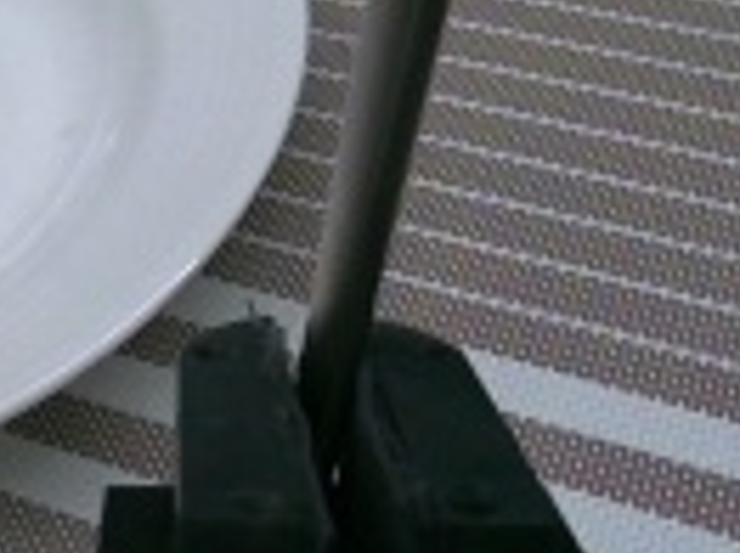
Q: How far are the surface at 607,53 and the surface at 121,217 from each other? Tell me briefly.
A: Around 126 millimetres.
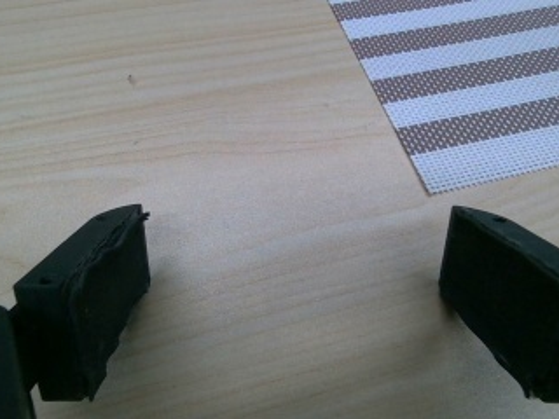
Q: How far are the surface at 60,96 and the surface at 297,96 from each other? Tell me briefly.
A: Around 84 millimetres.
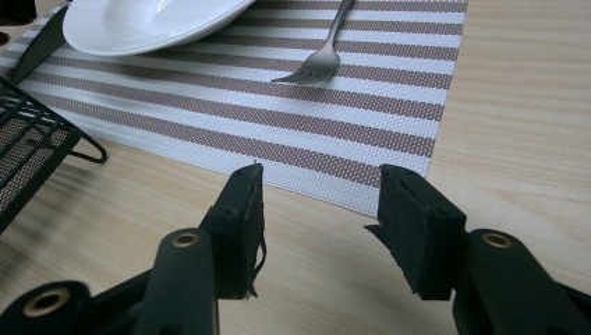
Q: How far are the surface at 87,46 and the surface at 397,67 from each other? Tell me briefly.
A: Around 218 millimetres.
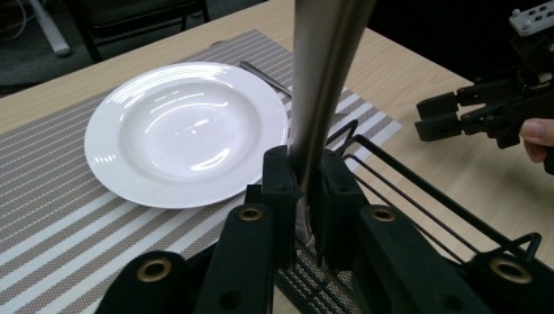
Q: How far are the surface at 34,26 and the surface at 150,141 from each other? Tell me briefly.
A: Around 1828 millimetres.
